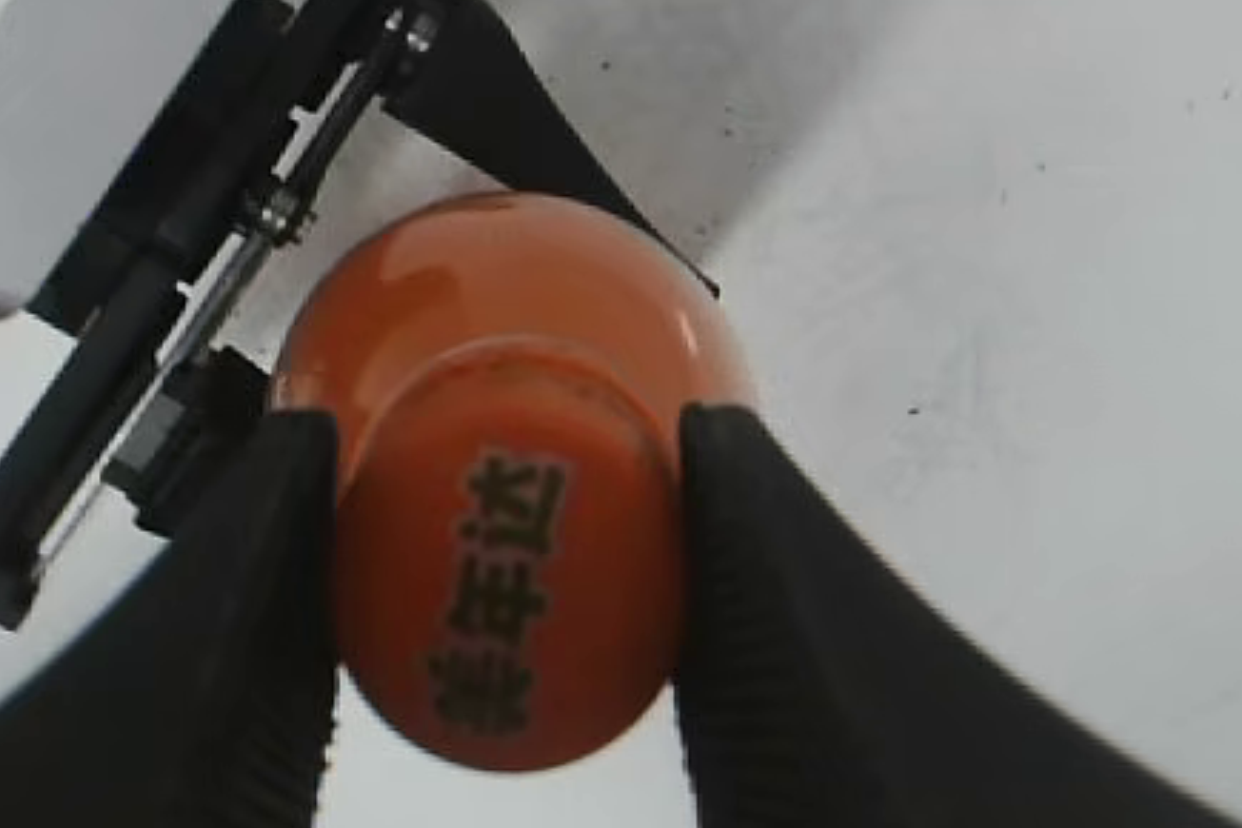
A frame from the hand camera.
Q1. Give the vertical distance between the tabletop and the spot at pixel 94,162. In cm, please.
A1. ~20 cm

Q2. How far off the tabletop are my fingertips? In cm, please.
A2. ~23 cm

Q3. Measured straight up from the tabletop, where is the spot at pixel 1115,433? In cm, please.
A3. ~0 cm

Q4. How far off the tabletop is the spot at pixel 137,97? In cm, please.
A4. ~19 cm

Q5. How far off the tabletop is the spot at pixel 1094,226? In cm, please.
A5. ~0 cm

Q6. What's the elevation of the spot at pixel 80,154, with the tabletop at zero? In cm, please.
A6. ~20 cm

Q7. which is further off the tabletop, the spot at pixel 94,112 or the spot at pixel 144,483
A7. the spot at pixel 94,112

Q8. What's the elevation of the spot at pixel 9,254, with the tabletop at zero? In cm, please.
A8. ~20 cm

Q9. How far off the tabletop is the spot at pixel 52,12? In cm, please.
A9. ~20 cm

